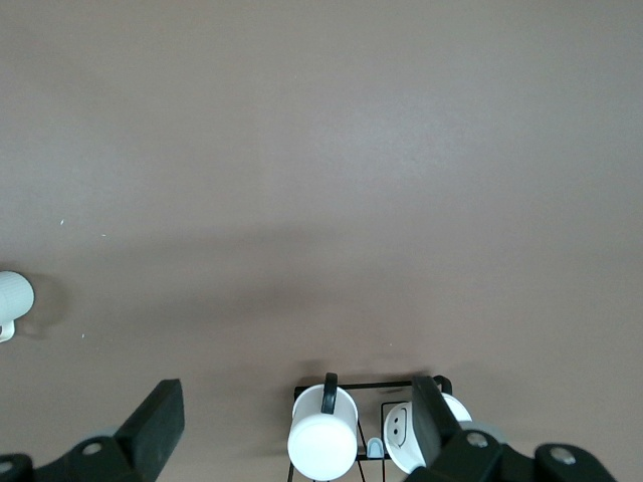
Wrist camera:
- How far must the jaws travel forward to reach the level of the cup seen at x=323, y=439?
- 28.4 cm.
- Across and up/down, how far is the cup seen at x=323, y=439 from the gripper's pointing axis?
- Right 1.2 cm / down 21.4 cm.
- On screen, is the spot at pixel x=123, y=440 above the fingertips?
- No.
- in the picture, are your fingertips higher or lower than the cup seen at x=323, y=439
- Higher.
